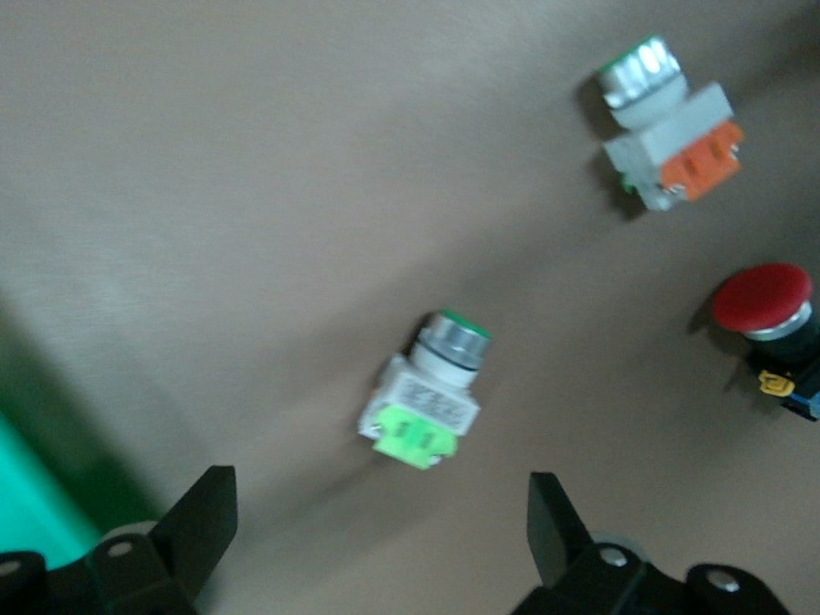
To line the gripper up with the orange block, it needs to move 12.5 centimeters right.
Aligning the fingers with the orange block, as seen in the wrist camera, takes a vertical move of 11.9 centimeters up.
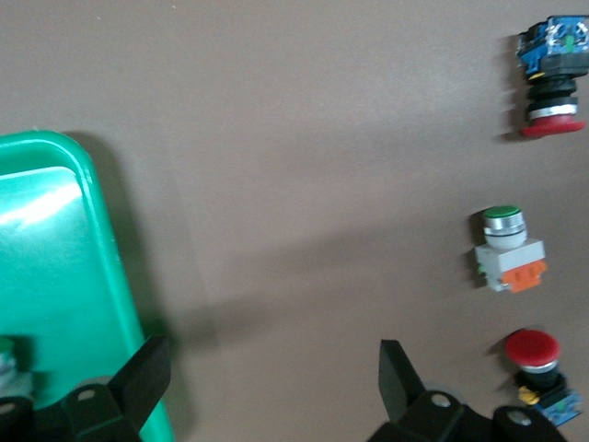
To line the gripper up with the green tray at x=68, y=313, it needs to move 15.7 centimeters left.
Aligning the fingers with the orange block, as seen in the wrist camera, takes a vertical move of 1.3 centimeters up.
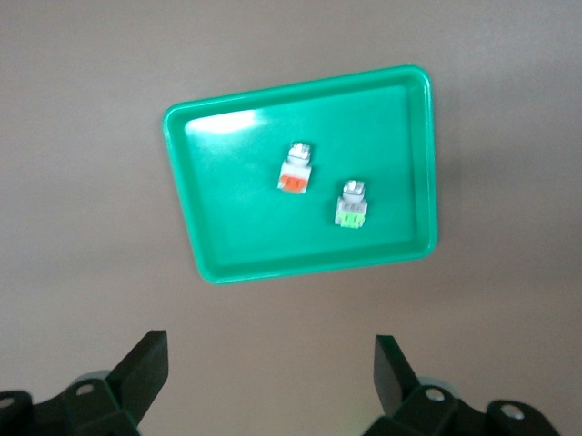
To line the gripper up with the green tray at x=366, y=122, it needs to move 10.5 centimeters right.
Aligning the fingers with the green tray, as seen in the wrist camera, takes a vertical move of 16.6 centimeters up.
